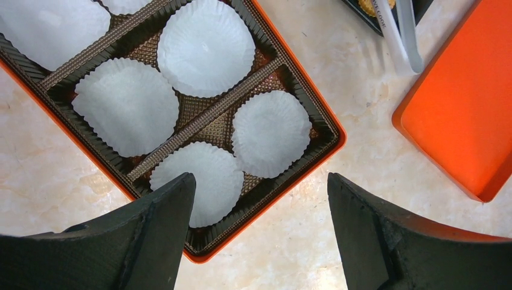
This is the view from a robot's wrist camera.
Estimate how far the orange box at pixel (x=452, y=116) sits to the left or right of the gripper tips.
26.3 centimetres to the right
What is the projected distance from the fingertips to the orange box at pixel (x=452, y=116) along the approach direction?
approx. 17.7 centimetres
